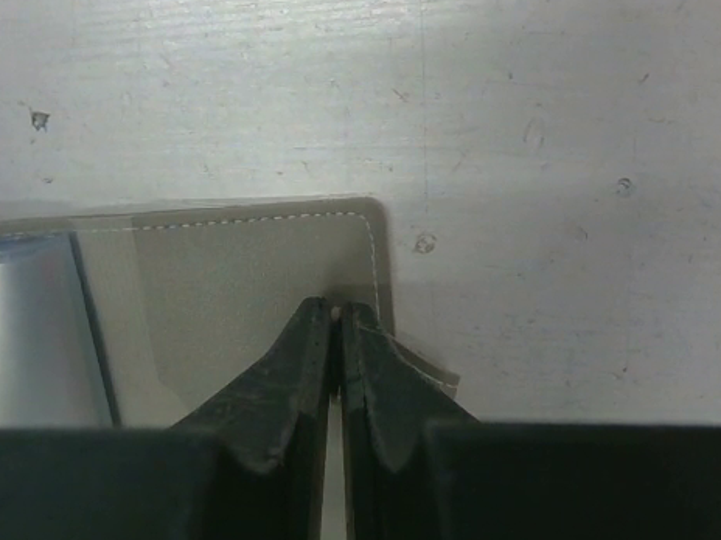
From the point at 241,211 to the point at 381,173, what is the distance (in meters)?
0.034

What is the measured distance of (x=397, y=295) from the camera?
15.6 cm

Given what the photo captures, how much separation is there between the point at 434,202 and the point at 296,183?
31 mm

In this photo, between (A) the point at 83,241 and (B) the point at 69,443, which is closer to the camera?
(B) the point at 69,443

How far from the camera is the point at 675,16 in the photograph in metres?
0.128

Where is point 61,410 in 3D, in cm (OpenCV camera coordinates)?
(-7.3, 3.4, 16.5)

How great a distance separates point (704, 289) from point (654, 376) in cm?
2.3

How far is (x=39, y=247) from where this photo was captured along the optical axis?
6.27 inches

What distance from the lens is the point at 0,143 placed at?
158 millimetres

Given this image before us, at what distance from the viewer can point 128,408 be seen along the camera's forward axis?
0.176 m

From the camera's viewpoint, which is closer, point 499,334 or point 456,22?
point 456,22

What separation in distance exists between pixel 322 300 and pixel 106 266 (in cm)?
5.9

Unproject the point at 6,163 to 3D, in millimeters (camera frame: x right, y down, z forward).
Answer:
(-86, -26, 160)

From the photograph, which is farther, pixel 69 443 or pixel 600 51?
pixel 600 51

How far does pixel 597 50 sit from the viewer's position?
0.132 meters

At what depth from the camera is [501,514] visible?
32 millimetres

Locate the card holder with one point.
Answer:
[207,273]

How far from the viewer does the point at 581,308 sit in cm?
15.1
